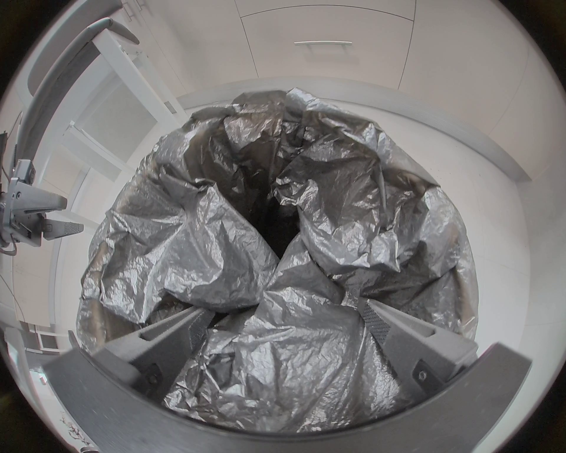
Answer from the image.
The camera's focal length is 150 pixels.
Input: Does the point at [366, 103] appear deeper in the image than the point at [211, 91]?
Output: No
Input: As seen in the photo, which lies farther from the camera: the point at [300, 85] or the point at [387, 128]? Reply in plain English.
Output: In terms of distance to the camera, between the point at [300, 85] and the point at [387, 128] the larger belongs to the point at [300, 85].
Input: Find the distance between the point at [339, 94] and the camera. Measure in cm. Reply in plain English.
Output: In camera coordinates, the point at [339, 94] has a depth of 41.7 cm.
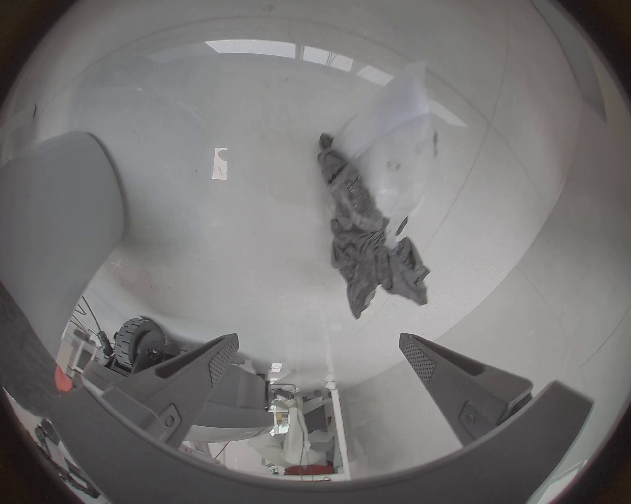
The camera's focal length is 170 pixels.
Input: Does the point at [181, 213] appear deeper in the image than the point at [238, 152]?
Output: Yes
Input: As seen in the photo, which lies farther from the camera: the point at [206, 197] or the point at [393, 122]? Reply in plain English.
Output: In terms of distance to the camera, between the point at [206, 197] and the point at [393, 122] the larger belongs to the point at [206, 197].
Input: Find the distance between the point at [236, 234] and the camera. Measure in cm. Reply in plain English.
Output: In camera coordinates, the point at [236, 234] has a depth of 19.1 cm.
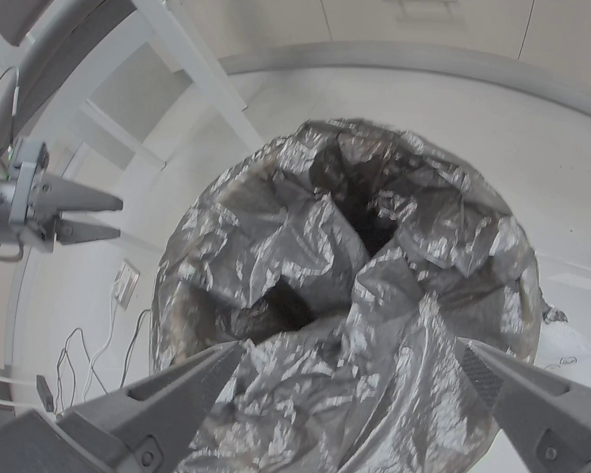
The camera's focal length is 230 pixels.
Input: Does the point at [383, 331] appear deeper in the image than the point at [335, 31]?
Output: No
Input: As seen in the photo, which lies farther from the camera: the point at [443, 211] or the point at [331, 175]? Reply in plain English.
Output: In terms of distance to the camera, between the point at [443, 211] and the point at [331, 175] the larger belongs to the point at [331, 175].
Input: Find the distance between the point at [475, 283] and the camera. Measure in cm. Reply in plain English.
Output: In camera coordinates, the point at [475, 283] has a depth of 10.6 cm.
